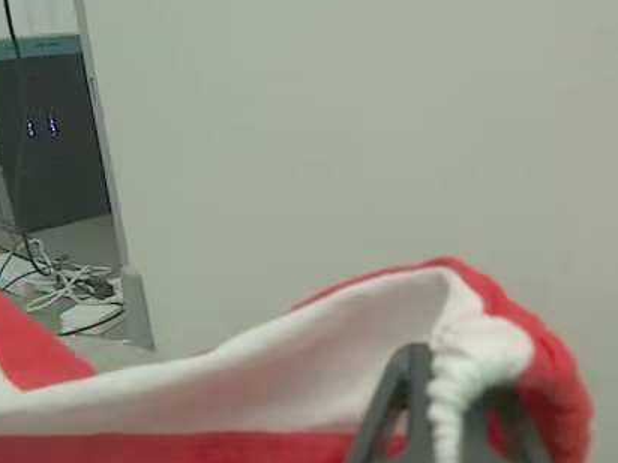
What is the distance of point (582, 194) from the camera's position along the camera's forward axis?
0.57 metres

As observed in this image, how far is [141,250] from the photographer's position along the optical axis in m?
1.13

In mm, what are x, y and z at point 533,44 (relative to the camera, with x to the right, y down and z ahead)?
(174, -148, 577)

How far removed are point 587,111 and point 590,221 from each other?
0.279 ft

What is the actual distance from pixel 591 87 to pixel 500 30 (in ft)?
0.31

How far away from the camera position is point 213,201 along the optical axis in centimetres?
95.7

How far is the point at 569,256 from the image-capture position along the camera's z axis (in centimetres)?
58.8

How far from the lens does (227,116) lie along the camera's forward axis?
2.931 feet

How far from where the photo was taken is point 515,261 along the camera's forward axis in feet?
2.06

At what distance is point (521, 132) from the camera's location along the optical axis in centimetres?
60.0

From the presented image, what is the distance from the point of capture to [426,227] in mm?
700

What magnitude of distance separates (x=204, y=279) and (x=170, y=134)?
0.19 metres

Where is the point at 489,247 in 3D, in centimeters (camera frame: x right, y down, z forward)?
(15.9, 1.3, 64.5)

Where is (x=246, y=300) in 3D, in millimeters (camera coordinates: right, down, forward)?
(-77, 87, 957)

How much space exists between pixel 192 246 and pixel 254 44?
30.9cm

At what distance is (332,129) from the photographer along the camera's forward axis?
2.516 ft
